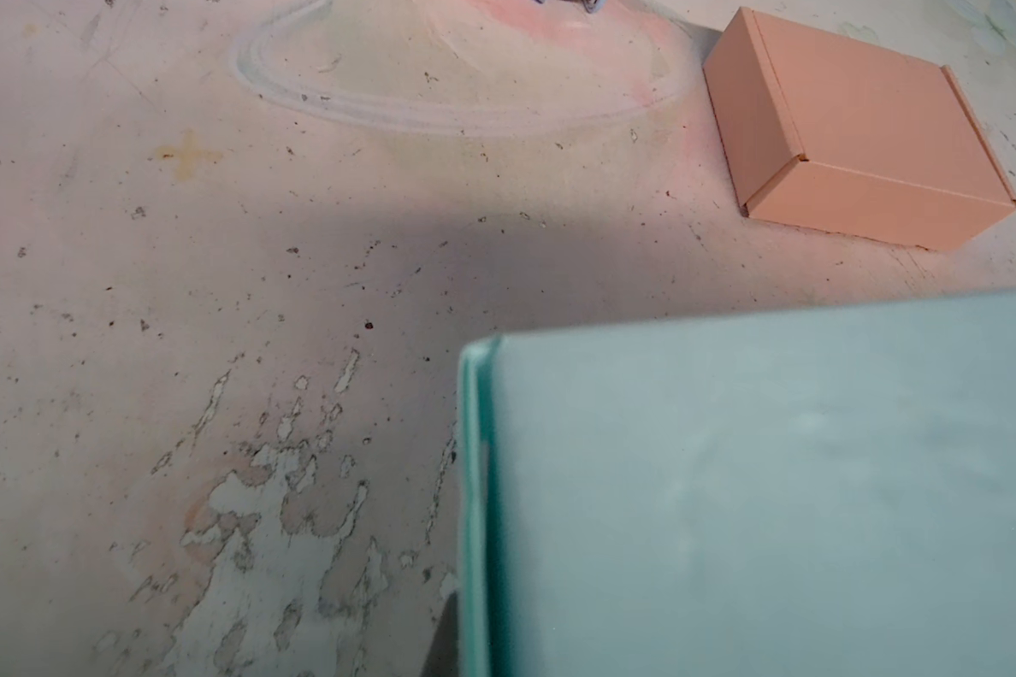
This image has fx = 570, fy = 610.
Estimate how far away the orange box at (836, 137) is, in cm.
31.0
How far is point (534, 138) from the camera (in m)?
0.29
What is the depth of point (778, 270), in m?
0.30
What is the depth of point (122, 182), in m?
0.22
